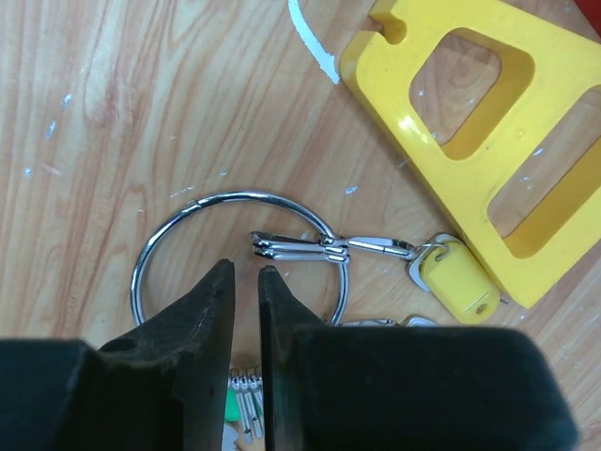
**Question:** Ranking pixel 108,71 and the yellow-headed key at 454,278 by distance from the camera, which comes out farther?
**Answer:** the yellow-headed key at 454,278

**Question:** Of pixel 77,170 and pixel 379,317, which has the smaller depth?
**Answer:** pixel 77,170

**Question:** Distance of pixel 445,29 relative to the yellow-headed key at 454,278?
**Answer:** roughly 3.9 inches

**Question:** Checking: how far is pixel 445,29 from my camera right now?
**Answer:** roughly 4.7 inches

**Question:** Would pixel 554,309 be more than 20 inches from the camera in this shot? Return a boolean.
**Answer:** false

